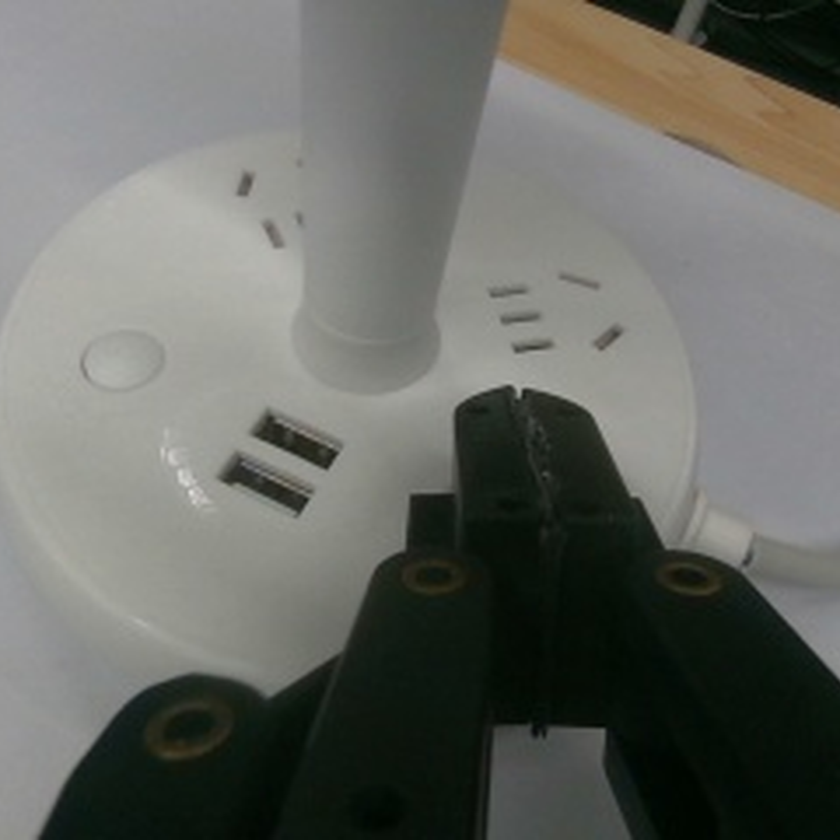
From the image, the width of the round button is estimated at 11 mm.
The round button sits 116 mm from the camera.
